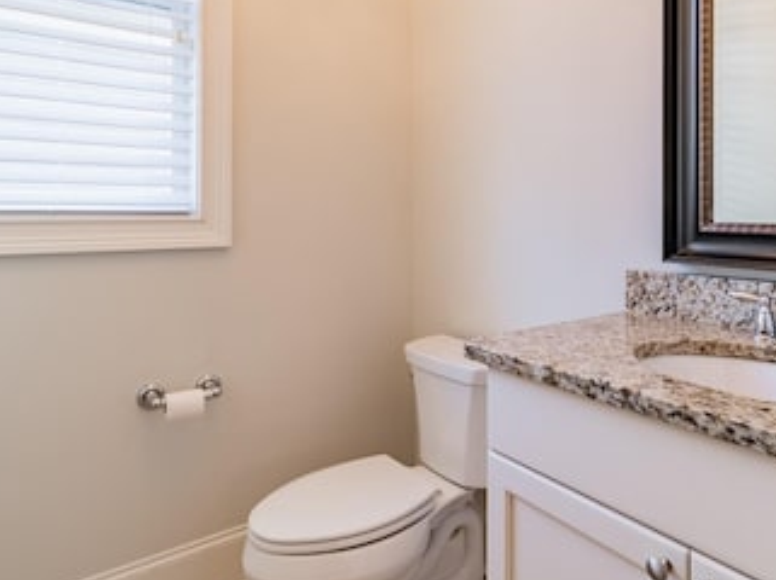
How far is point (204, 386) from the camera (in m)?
1.579
